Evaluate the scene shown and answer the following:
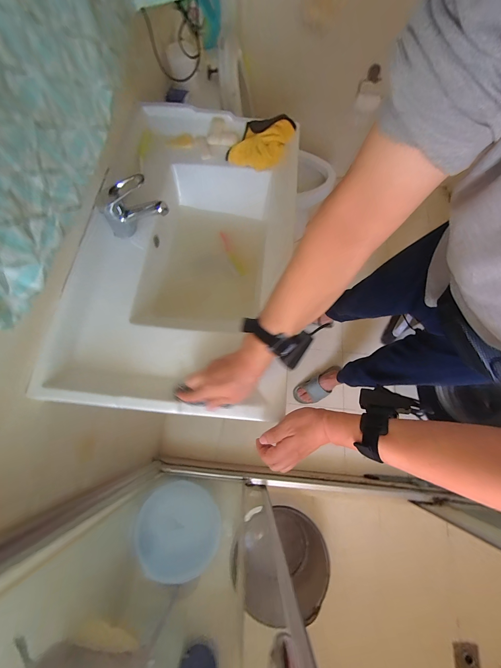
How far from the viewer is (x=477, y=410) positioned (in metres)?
0.815

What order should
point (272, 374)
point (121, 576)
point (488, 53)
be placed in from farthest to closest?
point (121, 576) → point (272, 374) → point (488, 53)

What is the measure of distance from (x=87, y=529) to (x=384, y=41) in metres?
2.044

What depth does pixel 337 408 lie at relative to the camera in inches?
49.78

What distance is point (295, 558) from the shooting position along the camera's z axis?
1055 mm

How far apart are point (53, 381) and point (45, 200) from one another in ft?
1.138

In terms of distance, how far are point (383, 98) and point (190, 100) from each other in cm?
106.6

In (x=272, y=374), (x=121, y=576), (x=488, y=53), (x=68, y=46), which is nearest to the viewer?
(x=488, y=53)

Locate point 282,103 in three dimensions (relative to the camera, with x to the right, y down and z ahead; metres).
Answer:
(0.150, -1.093, 1.183)

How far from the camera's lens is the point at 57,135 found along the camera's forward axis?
25.1 cm

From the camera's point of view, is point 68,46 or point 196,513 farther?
point 196,513

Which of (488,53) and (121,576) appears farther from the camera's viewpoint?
(121,576)

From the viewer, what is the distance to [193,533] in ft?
3.563

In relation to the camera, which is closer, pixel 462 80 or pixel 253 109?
pixel 462 80

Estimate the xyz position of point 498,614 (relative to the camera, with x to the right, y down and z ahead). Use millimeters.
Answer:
(1067, 1207, 1070)

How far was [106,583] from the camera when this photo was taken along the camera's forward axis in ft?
2.835

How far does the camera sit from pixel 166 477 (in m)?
1.070

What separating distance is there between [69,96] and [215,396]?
0.406 metres

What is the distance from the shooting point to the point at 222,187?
715 millimetres

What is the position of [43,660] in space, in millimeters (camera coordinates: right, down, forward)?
(-248, 392, 299)

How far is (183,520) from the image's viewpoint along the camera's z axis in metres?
1.098

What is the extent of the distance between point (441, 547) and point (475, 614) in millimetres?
251

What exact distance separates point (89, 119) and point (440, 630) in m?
2.022
